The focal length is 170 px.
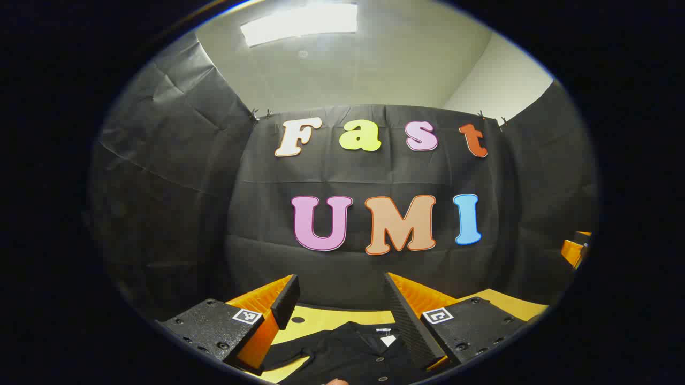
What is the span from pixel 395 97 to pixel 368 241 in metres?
2.352

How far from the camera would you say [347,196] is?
0.794 m

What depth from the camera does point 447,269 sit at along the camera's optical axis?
615 millimetres

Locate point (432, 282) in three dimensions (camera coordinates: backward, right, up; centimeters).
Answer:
(-61.0, 42.3, -46.6)

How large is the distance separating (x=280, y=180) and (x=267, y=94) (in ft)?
6.613

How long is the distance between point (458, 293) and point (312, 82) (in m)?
2.769

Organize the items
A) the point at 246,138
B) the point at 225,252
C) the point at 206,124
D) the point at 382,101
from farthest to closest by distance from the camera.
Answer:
the point at 382,101 > the point at 246,138 > the point at 225,252 > the point at 206,124

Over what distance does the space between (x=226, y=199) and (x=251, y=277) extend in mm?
520

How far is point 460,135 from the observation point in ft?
2.612

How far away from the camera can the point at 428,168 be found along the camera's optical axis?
77.0 centimetres

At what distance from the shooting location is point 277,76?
160.0 centimetres

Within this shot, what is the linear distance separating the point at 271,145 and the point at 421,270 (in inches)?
45.89

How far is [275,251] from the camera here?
74.3 cm

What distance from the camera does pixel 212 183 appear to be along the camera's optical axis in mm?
701

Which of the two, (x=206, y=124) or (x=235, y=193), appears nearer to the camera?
(x=206, y=124)

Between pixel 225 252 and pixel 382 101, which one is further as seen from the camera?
pixel 382 101

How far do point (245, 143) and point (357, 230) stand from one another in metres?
0.986

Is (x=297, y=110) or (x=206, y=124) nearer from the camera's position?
(x=206, y=124)

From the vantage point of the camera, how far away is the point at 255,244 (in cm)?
76.7

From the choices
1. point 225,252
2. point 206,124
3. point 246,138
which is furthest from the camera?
point 246,138

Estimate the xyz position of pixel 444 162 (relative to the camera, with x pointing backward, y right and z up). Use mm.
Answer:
(-765, 541, 193)

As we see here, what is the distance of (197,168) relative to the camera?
0.574 meters

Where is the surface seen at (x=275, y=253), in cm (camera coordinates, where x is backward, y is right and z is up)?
(-73.9, -32.6, -33.0)
